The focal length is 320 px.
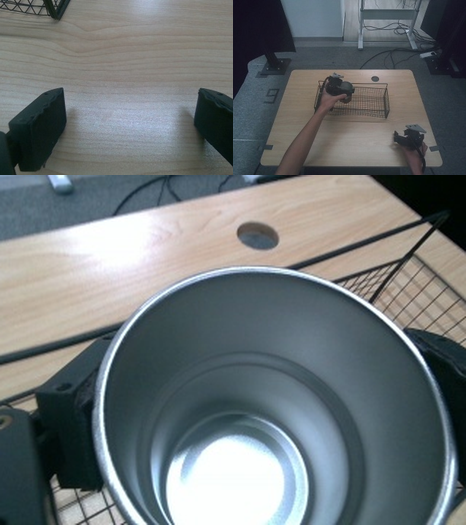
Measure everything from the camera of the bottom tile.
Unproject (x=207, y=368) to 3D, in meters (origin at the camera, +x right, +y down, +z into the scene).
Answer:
(-0.008, 0.006, 0.101)

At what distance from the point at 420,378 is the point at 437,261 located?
15.49 inches

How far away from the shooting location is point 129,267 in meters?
0.309

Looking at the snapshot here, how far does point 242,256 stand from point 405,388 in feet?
0.946

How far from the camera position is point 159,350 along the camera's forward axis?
0.085 metres

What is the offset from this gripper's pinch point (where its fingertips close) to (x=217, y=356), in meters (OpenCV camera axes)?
(-0.021, -0.005, -0.013)

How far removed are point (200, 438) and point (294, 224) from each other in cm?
33.9

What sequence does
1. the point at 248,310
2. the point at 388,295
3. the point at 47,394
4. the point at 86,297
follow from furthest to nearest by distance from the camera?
1. the point at 388,295
2. the point at 86,297
3. the point at 248,310
4. the point at 47,394

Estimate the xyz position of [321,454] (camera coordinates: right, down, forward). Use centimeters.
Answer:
(2.9, 3.4, 10.2)

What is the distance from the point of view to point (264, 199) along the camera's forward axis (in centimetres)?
40.2

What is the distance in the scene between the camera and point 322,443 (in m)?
0.102

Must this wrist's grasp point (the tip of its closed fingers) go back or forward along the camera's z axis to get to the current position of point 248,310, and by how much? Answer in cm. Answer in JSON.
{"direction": "back", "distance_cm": 2.3}

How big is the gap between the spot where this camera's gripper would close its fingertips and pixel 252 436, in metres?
0.027

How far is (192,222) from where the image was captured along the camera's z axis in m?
0.358

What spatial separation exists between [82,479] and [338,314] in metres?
0.074

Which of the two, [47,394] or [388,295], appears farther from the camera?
[388,295]

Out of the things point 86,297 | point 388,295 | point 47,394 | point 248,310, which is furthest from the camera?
point 388,295

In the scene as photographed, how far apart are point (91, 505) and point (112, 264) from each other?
211mm

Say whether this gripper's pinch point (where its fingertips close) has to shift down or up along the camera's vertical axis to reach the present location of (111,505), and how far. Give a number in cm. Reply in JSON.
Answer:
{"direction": "down", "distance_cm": 8.8}

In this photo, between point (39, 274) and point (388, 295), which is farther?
point (388, 295)

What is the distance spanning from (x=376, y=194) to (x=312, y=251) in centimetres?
18.7

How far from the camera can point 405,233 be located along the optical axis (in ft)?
1.326

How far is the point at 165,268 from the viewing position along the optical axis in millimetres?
315

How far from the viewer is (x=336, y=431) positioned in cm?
9.7

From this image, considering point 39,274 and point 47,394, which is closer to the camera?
point 47,394

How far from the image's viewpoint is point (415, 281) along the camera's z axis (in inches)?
13.67

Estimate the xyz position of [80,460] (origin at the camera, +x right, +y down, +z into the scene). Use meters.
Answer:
(-0.033, 0.024, 0.071)
